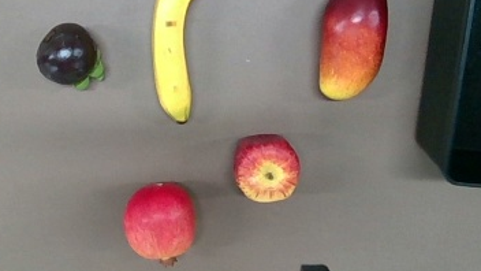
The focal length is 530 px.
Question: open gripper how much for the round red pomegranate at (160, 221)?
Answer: 7.5 cm

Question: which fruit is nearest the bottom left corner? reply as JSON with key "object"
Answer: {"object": "pomegranate"}

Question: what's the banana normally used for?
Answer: It's a fruit that's peeled and eaten as food.

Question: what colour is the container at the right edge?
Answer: The container is black.

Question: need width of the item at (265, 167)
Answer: 6.5 cm

